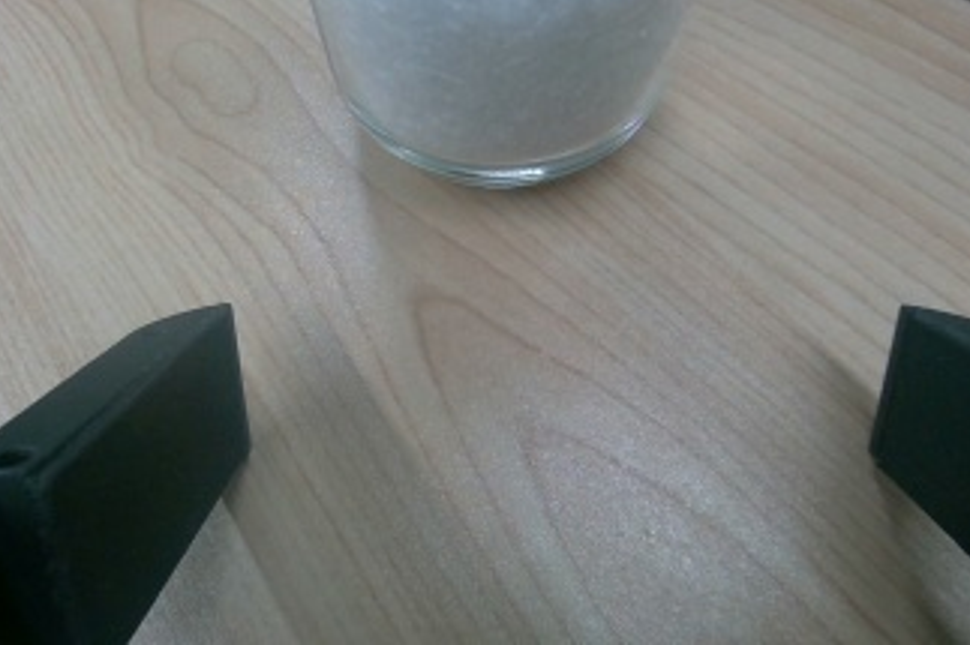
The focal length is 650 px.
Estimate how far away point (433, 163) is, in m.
0.094
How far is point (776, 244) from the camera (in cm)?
10.1
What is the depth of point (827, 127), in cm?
11.2
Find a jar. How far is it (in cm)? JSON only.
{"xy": [500, 25], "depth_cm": 7.1}
